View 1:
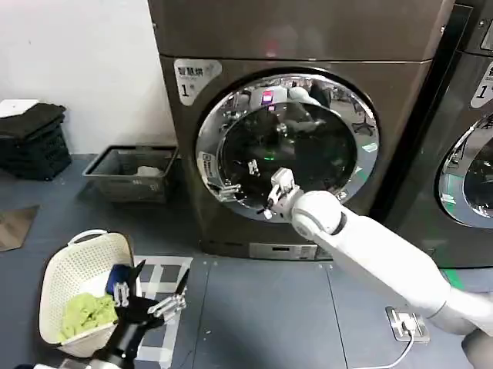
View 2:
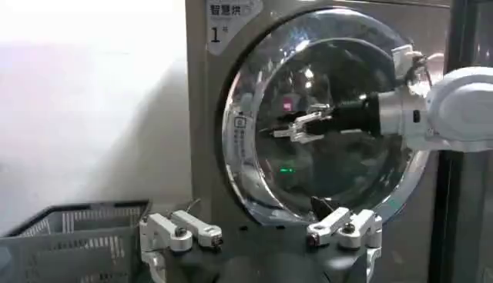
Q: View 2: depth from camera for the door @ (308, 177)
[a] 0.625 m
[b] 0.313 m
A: a
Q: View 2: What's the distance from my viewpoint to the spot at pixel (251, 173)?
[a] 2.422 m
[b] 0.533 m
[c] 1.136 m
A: b
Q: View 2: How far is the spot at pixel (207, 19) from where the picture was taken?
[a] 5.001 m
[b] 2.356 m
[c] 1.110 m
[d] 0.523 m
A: d
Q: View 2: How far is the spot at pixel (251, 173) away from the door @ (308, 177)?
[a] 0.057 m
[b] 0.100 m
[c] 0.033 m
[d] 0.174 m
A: d
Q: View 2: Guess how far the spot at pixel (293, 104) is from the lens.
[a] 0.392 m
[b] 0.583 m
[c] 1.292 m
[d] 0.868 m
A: b
